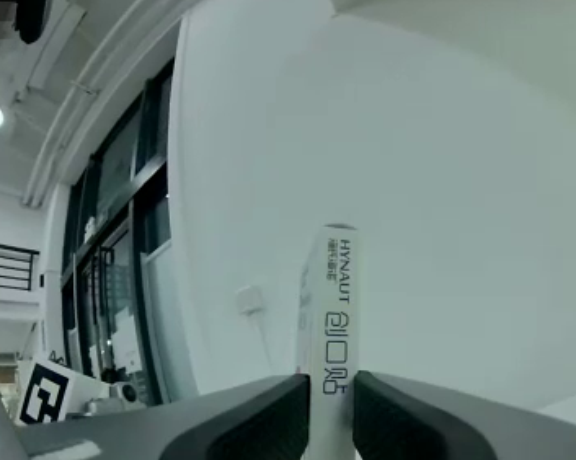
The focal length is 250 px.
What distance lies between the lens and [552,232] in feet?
1.377

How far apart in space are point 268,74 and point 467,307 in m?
1.278

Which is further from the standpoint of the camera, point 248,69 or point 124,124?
point 124,124

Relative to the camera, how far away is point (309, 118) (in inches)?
36.24

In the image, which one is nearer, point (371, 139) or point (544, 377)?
point (544, 377)

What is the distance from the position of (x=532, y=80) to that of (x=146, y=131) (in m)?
3.167

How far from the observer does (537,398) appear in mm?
334

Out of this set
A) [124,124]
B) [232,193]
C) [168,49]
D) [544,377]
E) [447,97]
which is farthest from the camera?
[124,124]

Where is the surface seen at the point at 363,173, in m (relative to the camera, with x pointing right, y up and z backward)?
(0.233, 0.182, -0.748)

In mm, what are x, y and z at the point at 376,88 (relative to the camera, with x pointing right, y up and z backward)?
(301, 521, -800)

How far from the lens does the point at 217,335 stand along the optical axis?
904 mm

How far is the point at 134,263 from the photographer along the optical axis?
6.076ft

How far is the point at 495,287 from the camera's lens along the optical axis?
0.474 metres

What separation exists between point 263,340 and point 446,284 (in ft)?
1.985

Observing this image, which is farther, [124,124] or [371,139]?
[124,124]

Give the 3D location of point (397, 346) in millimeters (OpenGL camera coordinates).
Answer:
(286, -312, -569)

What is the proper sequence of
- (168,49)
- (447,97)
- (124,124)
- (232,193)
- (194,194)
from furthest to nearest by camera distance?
(124,124) > (168,49) > (194,194) > (232,193) > (447,97)

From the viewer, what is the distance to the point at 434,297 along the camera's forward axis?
1.811 feet

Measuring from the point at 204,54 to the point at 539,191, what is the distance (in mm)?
2064

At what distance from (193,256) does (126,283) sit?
142.1cm

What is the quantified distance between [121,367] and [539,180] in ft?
9.306

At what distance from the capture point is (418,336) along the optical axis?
548 millimetres

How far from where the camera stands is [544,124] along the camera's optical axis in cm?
47.5
